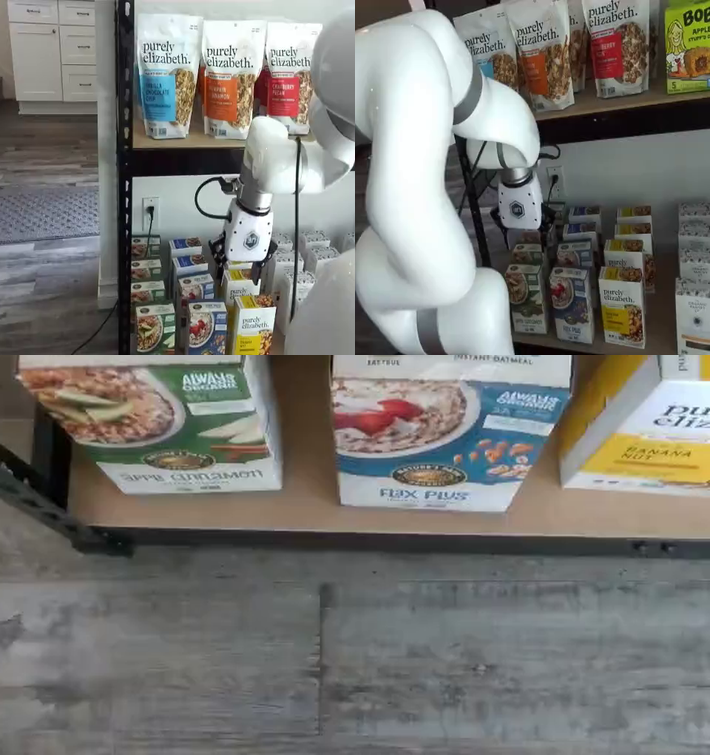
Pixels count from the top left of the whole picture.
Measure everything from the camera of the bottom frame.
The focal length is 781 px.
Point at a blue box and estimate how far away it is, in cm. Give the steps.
Location: (450, 403)
Edge pixels: (331, 405), (565, 405)
Apparent span = 565 - 331 = 234 px
Actual span: about 12.4 cm
Depth = focal length * actual span / apparent span = 781 * 12.4 / 234 = 41.4 cm
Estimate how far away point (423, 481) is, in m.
0.532
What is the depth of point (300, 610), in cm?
68.1
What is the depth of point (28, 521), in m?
0.715
